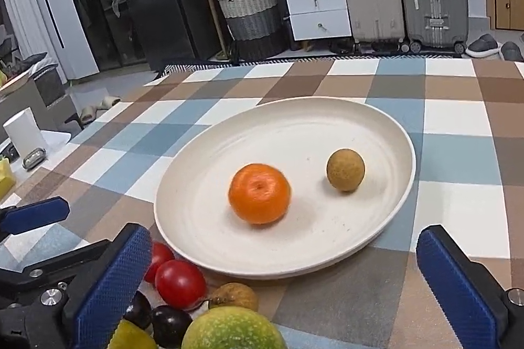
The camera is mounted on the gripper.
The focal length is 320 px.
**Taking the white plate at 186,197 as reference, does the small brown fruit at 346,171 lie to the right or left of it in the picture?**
right

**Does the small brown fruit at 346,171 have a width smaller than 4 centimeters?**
yes

